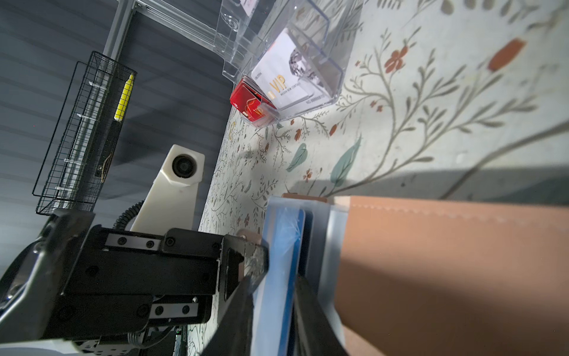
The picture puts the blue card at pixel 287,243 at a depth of 11.2 cm.
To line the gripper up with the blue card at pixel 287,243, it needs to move 0.9 cm right.
